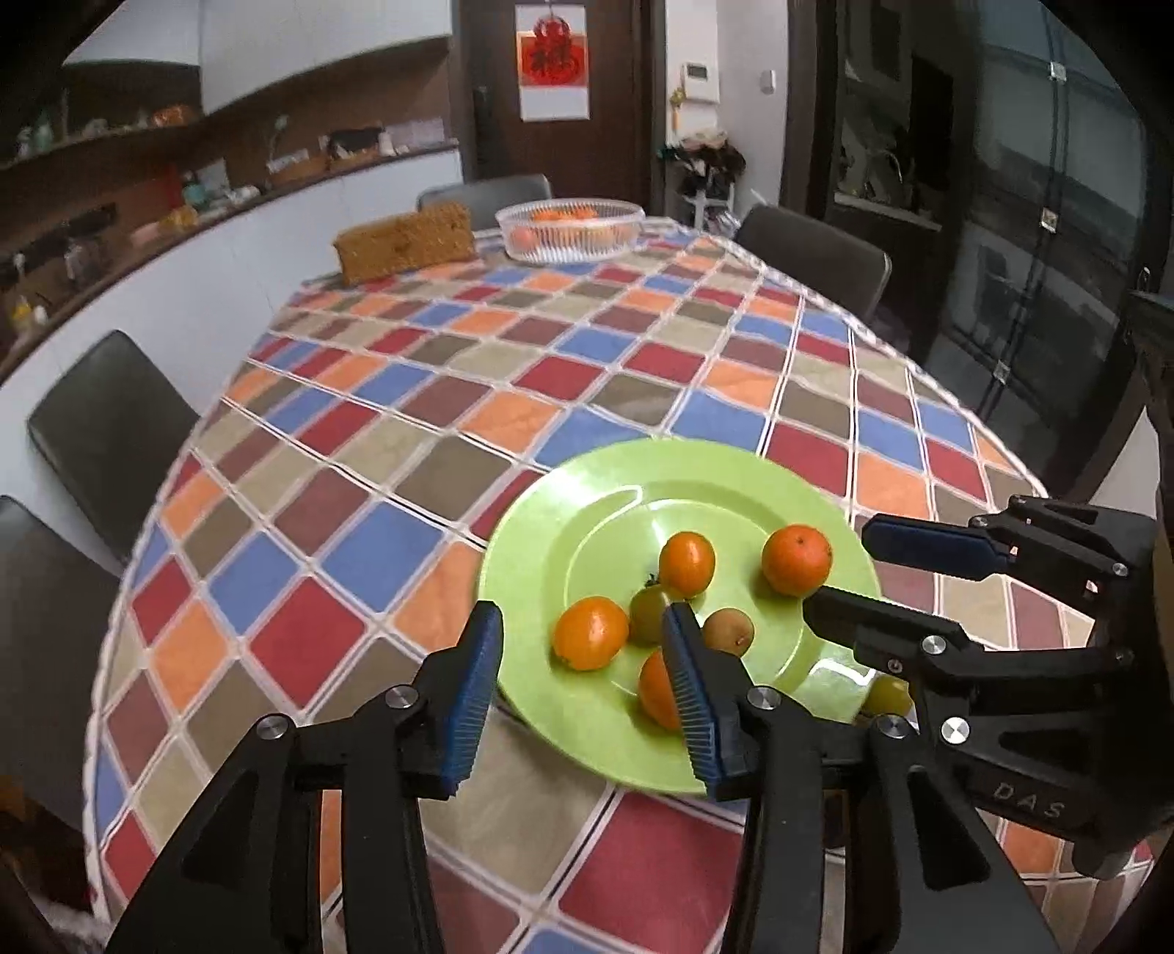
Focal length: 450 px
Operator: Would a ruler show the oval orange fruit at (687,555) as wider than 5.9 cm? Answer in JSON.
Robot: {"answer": false}
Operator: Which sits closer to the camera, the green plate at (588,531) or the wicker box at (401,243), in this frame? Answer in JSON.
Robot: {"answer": "green plate"}
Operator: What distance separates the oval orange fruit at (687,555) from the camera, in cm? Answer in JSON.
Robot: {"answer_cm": 22.3}
